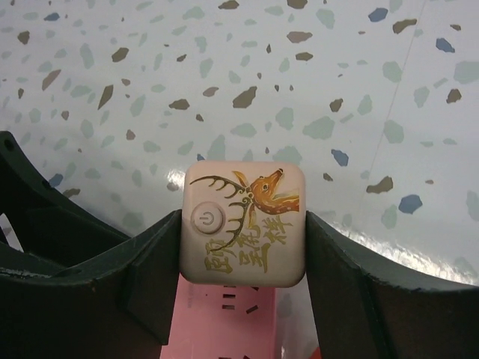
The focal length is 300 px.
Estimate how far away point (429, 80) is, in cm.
21.7
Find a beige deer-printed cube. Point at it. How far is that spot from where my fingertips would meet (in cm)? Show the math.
Where the fingertips would meet: pixel (242, 219), depth ≈ 14.9 cm
Beige deer-printed cube: pixel (245, 207), depth ≈ 13.0 cm
Ahead = object depth − fingertip depth = 13.0 − 14.9 = -1.9 cm
Right of the fingertips ≈ 0.1 cm
Down from the fingertips ≈ -0.8 cm
Straight-line distance = √(ahead² + right² + down²) = √((-1.9)² + 0.1² + (-0.8)²) = 2.1 cm
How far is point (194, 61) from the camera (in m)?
0.265
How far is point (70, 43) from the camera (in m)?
0.304
